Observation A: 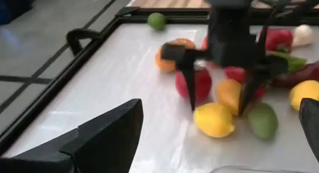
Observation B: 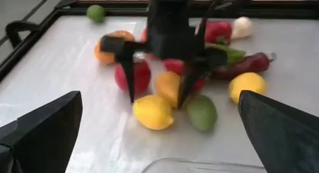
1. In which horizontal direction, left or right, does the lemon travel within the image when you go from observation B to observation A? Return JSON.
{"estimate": "right"}
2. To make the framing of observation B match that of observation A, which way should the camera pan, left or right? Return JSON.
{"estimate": "left"}
